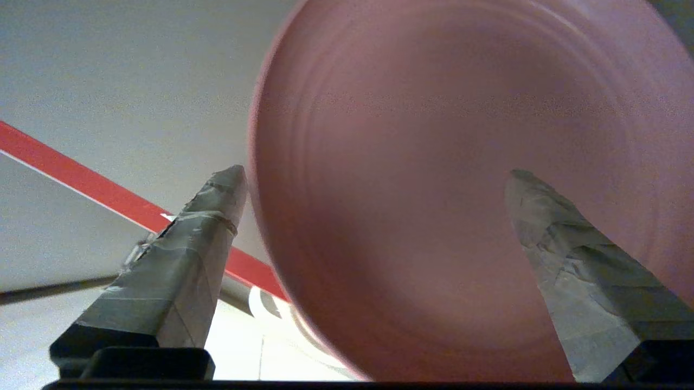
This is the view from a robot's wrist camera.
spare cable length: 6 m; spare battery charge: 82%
Who is nearer to the camera, the point at [494, 241] or the point at [25, 287]? the point at [494, 241]
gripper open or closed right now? It's open, with a wide gap between the two fingers.
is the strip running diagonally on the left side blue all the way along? No, that strip is red, with a thin white edge.
Say the depth of the spot at pixel [81, 178]. 13.2 cm
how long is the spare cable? The spare cable is 6 m long.
depth of the point at [367, 206] 14.2 cm
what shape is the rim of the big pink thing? The rim is round.
